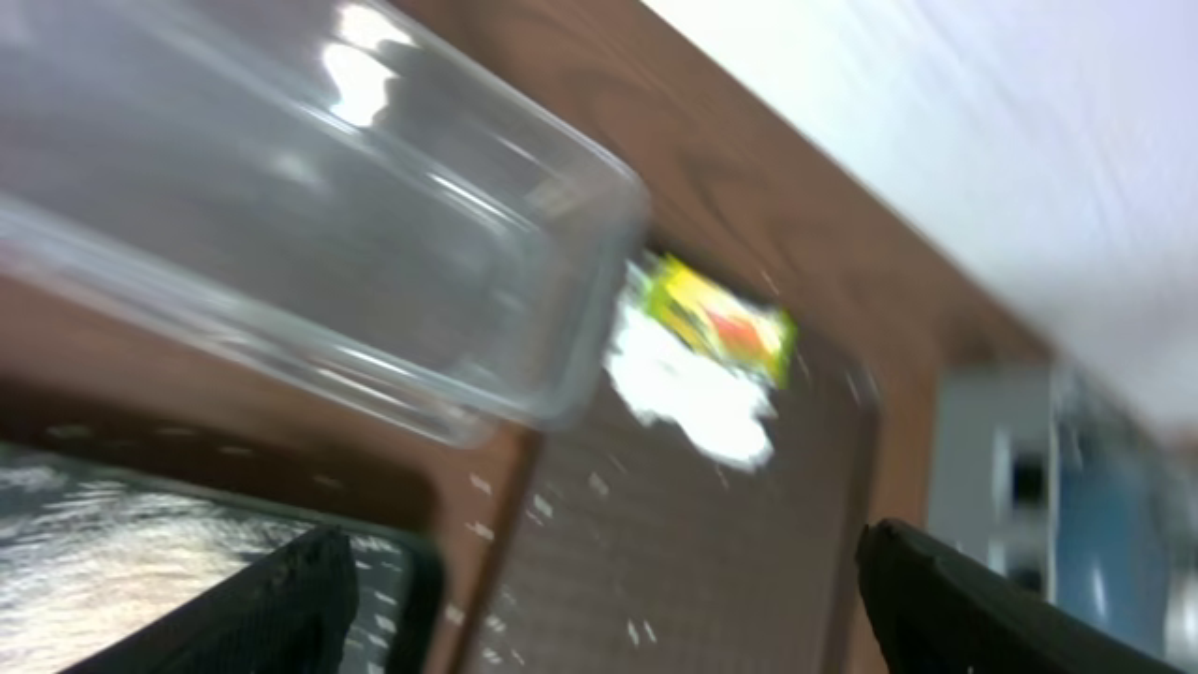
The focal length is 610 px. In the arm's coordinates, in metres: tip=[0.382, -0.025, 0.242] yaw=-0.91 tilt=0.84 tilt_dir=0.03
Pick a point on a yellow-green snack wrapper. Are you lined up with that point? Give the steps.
Yellow-green snack wrapper: pixel (742, 334)
Going straight down, the gripper lands at: (327, 484)
Offset right in the picture ≈ 0.271 m
Offset up in the picture ≈ 0.103 m
Picture right, in the arm's axes = (cos(yaw), sin(yaw)) = (cos(-0.91), sin(-0.91)) = (0.614, -0.790)
Picture up, in the arm's axes = (-sin(yaw), cos(yaw)) = (0.790, 0.614)
Move = offset right × picture right + offset up × picture up = 0.271 × (0.614, -0.790) + 0.103 × (0.790, 0.614) = (0.248, -0.151) m
New position = tip + move = (0.382, -0.025) + (0.248, -0.151) = (0.630, -0.176) m
Distance to move = √(0.248² + (-0.151)²) = 0.290 m
Lined up (within 0.02 m)? 0.290 ≥ 0.02, so no
